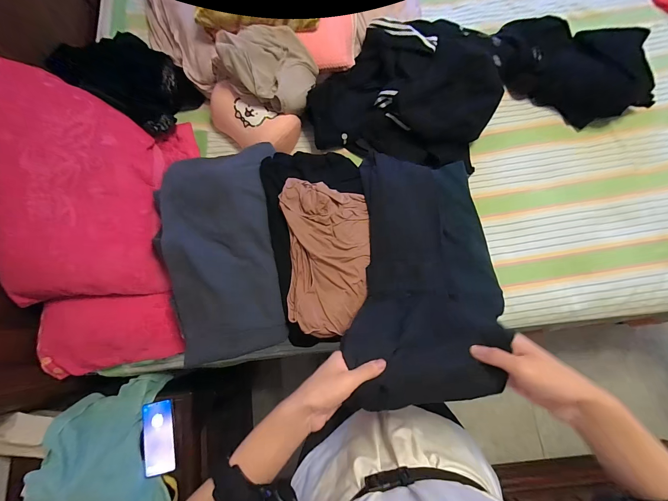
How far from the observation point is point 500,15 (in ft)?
3.235

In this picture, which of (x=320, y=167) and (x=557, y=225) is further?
(x=557, y=225)

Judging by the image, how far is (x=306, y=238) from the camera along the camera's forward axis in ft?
2.143

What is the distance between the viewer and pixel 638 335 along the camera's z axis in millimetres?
1252

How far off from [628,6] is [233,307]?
149.5cm

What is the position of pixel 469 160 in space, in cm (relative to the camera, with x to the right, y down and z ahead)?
(40.2, -26.8, 86.5)

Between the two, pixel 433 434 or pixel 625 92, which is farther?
pixel 625 92

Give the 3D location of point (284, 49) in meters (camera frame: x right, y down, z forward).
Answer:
(-0.134, -0.546, 0.789)

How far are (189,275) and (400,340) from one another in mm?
464

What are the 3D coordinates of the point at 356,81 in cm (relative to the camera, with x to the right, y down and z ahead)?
(6.4, -48.6, 83.9)

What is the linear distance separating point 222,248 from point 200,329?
181mm

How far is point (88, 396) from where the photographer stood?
0.763 m

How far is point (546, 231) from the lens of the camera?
2.597 feet

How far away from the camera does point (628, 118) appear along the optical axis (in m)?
0.851

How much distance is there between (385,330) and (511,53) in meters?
0.907

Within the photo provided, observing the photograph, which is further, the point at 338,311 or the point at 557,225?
the point at 557,225

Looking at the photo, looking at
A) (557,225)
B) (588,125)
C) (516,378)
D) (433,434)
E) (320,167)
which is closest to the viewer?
(516,378)

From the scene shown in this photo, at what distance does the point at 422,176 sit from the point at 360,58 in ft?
1.569

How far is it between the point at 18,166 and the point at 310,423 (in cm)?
85.8

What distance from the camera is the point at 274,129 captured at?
31.11 inches

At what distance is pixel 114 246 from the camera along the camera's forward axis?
68.9cm

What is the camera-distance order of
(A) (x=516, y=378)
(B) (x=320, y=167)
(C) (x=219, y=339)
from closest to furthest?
(A) (x=516, y=378), (C) (x=219, y=339), (B) (x=320, y=167)

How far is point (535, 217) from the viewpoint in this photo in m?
0.806
